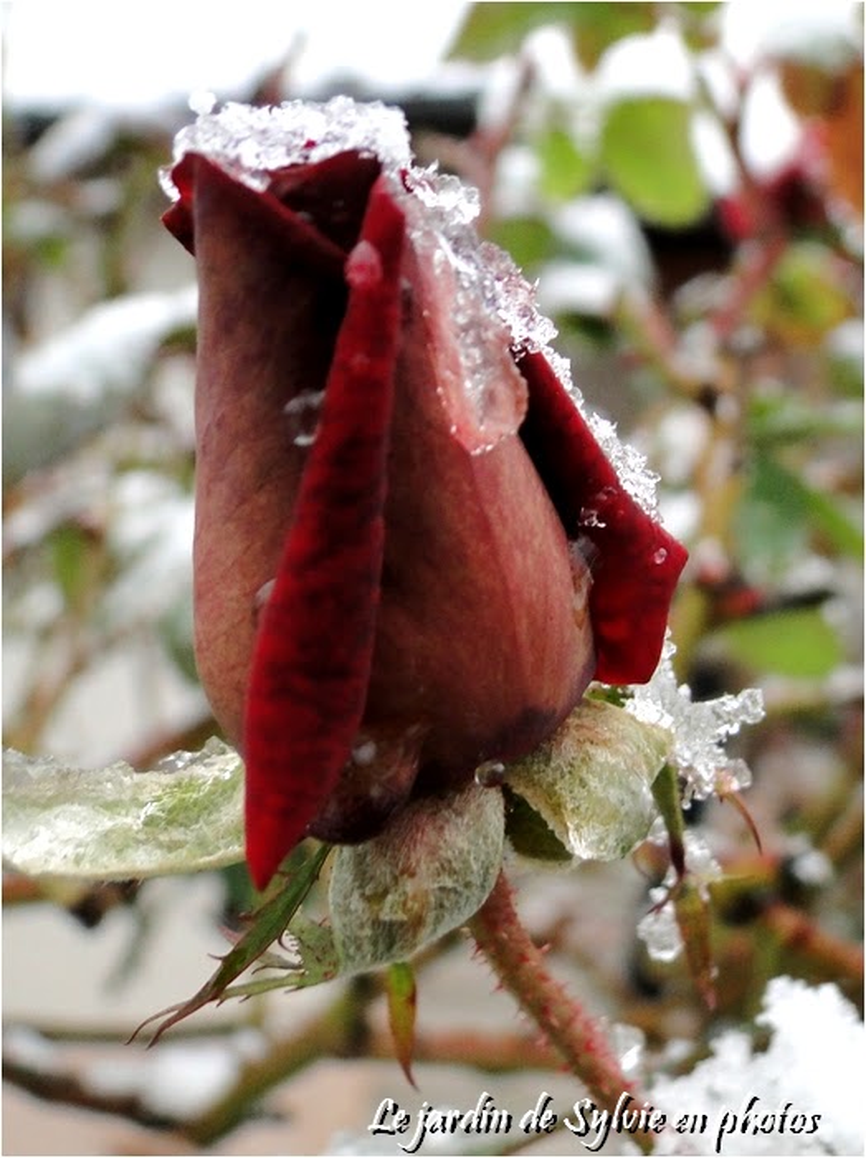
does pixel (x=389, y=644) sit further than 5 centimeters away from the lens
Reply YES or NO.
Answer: YES
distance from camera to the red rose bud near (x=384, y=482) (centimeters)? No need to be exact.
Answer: 10 centimeters from the camera.
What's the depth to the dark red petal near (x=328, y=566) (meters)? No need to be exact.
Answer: Its depth is about 0.10 meters.
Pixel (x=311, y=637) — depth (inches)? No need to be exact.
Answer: 4 inches or so.
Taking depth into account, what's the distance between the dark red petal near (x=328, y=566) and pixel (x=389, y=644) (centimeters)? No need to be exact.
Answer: About 1 centimeter apart.
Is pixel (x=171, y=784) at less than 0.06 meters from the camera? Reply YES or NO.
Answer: NO
